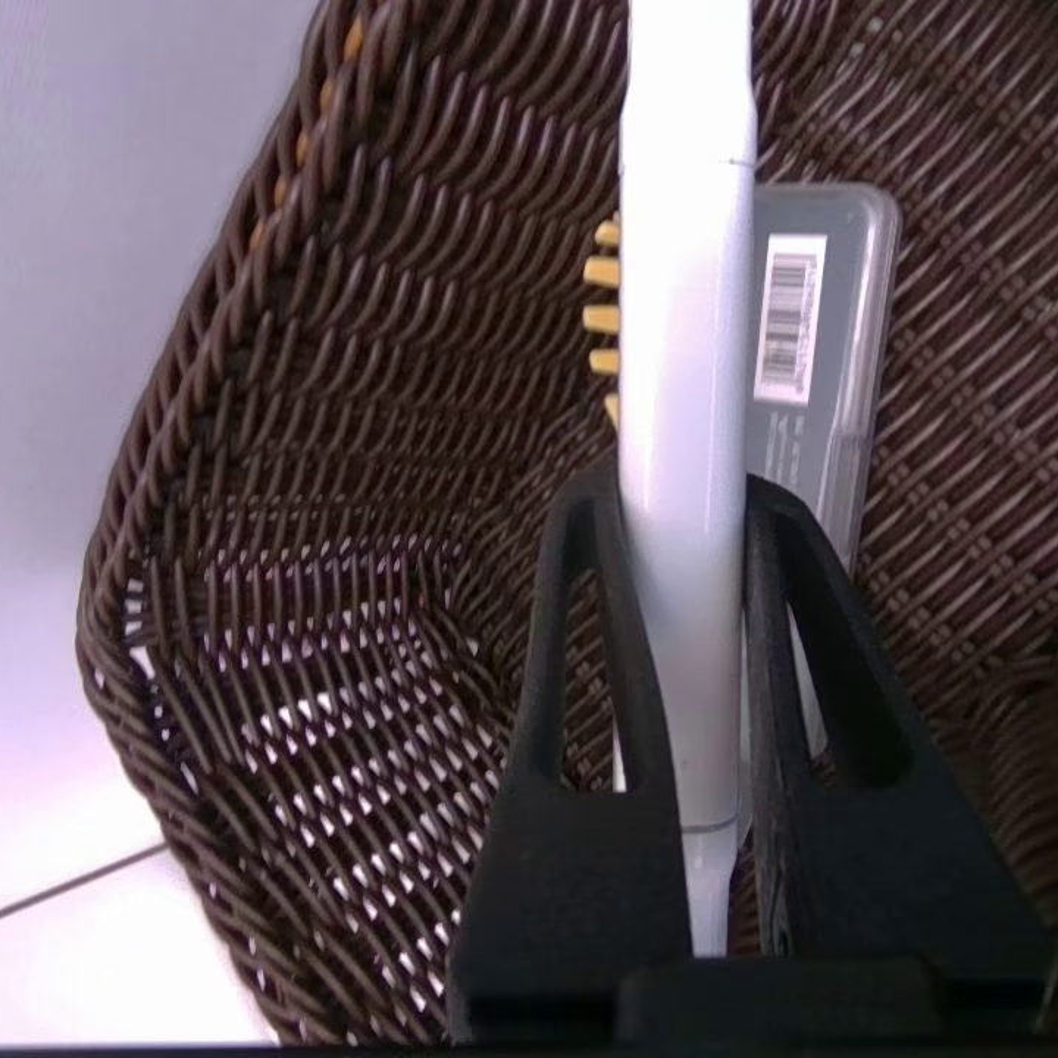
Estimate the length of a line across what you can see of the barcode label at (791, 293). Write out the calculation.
Actual span: about 3.5 cm
Edge pixels: (779, 401), (798, 235)
Apparent span = sqrt((798 - 779)^2 + (401 - 235)^2) = 167 px
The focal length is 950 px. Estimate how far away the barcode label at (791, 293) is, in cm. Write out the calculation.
Depth = focal length * actual span / apparent span = 950 * 3.5 / 167 = 19.9 cm
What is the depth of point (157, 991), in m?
0.410
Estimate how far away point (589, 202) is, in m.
0.203
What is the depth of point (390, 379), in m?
0.215
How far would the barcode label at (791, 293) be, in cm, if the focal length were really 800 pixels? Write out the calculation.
Depth = focal length * actual span / apparent span = 800 * 3.5 / 167 = 16.8 cm
